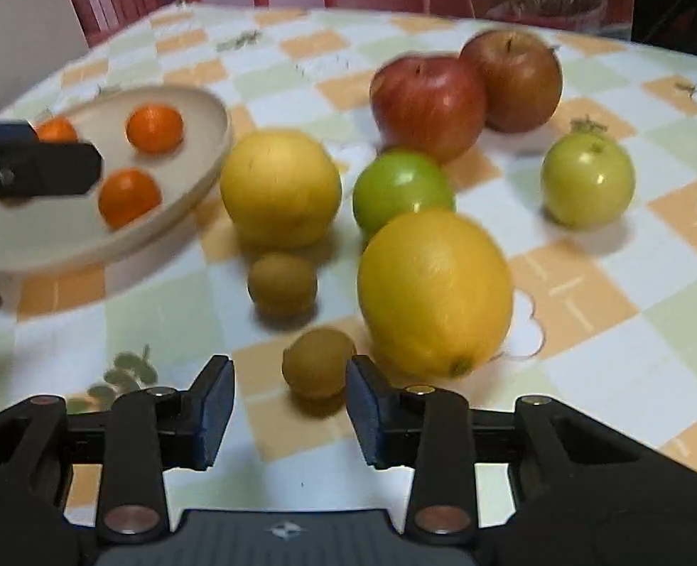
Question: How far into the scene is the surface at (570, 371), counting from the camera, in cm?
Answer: 19.3 centimeters

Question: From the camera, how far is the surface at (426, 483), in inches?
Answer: 2.7 inches

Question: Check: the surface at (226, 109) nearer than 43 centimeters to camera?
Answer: yep

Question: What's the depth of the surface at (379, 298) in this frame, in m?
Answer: 0.177 meters

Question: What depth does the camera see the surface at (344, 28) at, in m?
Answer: 0.458 meters

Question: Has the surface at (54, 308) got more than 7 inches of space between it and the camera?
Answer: yep

